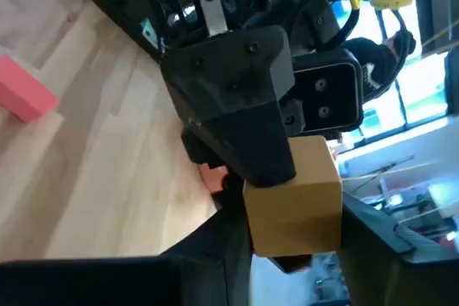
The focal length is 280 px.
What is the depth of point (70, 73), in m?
0.352
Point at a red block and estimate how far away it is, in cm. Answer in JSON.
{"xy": [20, 93], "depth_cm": 26.8}
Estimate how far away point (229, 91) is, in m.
0.102
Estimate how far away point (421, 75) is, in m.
3.793
